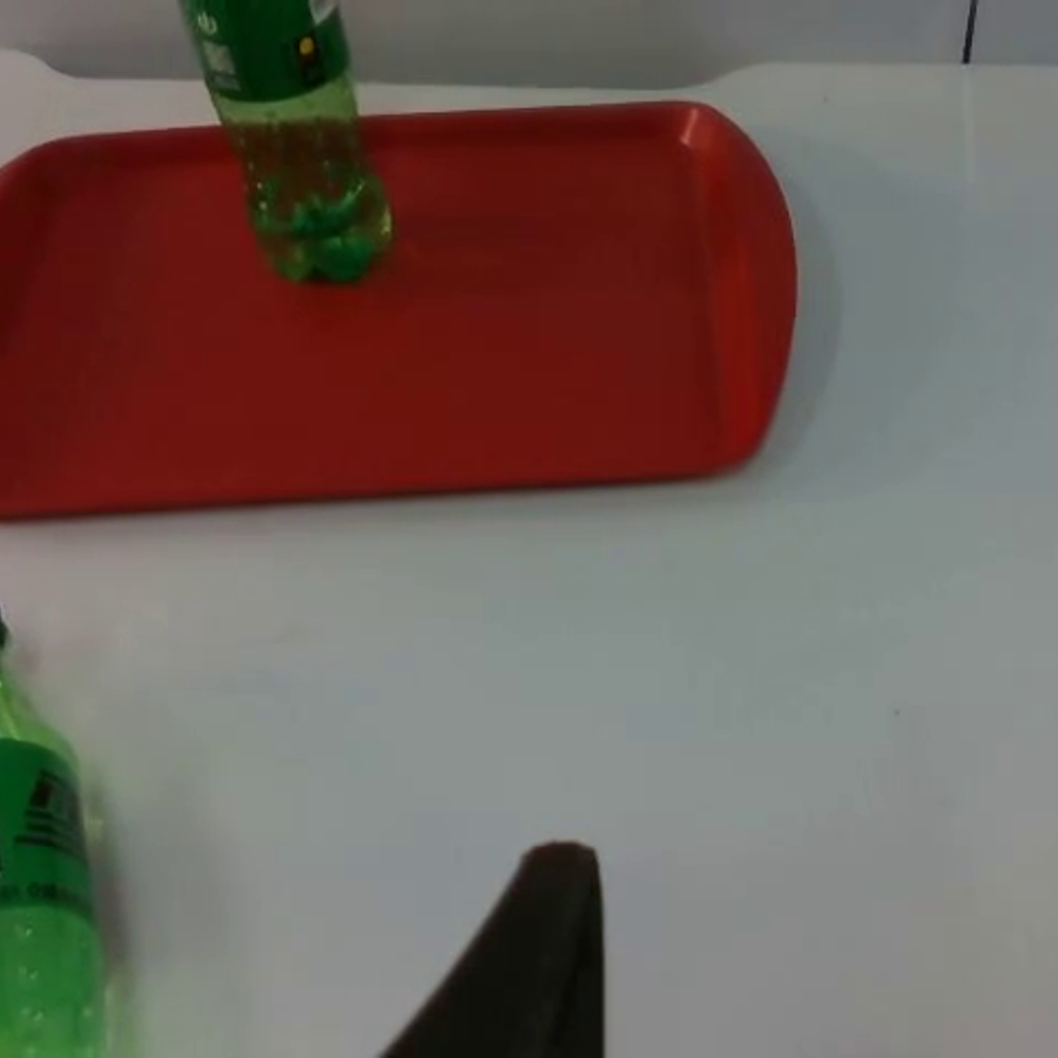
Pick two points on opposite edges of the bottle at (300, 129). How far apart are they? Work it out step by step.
Actual span ≈ 5.3 cm
Endpoints: (237, 150), (357, 111)
Span in pixels = √((357 − 237)² + (150 − 111)²) = 126 px
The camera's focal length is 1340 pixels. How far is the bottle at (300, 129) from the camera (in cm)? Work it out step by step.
Depth = focal length × actual span ÷ span in pixels = 1340 × 5.3 ÷ 126 = 56.4 cm
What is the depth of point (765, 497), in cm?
52.7
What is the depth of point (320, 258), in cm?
60.8
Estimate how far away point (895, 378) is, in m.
0.566
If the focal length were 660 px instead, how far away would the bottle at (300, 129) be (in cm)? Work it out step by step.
Depth = focal length × actual span ÷ span in pixels = 660 × 5.3 ÷ 126 = 27.8 cm
